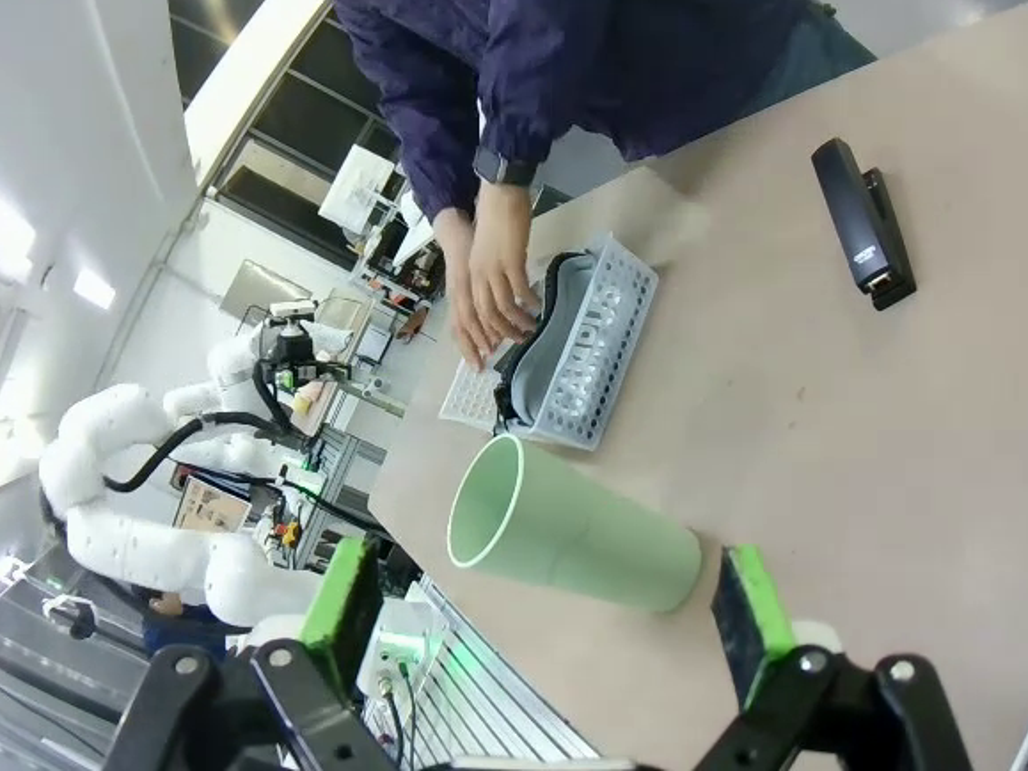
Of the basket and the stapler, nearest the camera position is the stapler.
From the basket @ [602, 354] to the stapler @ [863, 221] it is 0.299 metres.
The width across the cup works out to 0.072 metres.
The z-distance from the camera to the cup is 0.367 metres.
